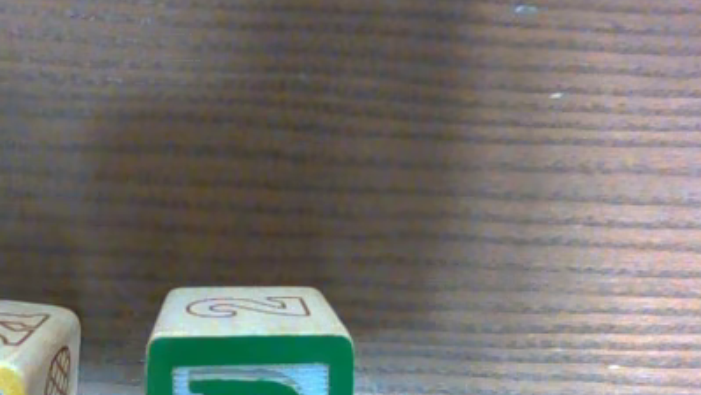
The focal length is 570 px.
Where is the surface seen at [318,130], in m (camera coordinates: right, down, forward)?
(-0.006, -0.013, 0.109)

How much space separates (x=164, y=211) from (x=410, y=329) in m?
0.05

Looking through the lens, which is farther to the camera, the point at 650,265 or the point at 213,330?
the point at 650,265

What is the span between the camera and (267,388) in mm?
79

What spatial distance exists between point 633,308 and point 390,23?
0.08m

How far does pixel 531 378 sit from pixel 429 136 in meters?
0.06

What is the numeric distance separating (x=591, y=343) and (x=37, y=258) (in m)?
0.11

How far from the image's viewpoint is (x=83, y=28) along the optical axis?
0.323ft

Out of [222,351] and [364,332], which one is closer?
[222,351]

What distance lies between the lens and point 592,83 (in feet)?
0.39

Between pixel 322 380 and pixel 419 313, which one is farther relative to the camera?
pixel 419 313

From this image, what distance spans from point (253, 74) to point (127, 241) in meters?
0.04

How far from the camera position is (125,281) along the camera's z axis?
4.08 inches

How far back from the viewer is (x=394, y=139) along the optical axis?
112 mm

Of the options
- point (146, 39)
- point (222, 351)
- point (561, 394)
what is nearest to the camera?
point (222, 351)

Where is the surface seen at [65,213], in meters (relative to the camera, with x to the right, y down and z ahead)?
(-0.053, 0.003, 0.100)

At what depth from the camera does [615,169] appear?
0.402 feet

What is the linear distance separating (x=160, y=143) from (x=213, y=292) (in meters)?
0.03

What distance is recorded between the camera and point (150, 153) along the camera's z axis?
10.3 centimetres

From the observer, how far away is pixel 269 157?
0.353 feet

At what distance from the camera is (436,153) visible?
0.11m

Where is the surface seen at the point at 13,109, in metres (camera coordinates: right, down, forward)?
(-0.061, -0.016, 0.097)

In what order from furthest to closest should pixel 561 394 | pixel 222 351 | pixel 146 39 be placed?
pixel 561 394 > pixel 146 39 > pixel 222 351
